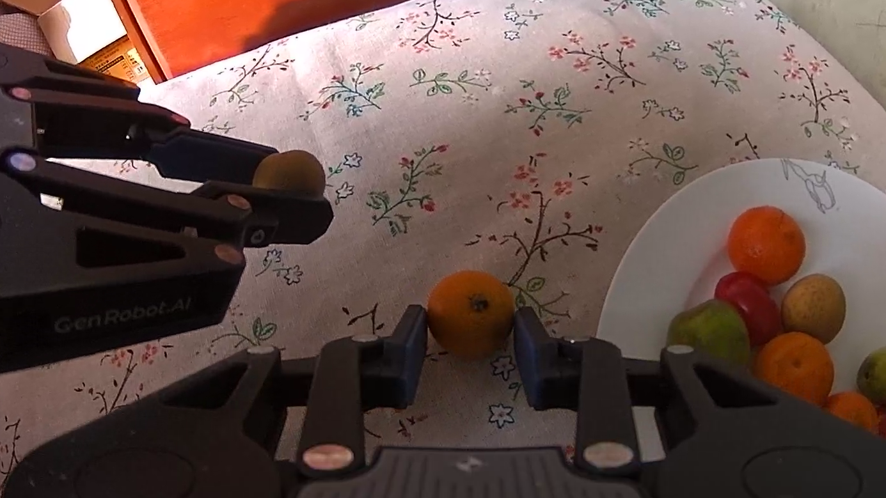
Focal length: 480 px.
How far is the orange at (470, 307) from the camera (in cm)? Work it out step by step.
Physical size ~ 2.7 cm
Edges: (470, 270), (470, 358)
Size in the image = 358 - 270 = 88 px
Depth = focal length * physical size / size in the image = 480 * 2.7 / 88 = 14.7 cm
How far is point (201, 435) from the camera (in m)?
0.055
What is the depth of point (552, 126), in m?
0.232
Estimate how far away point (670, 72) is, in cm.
24.7
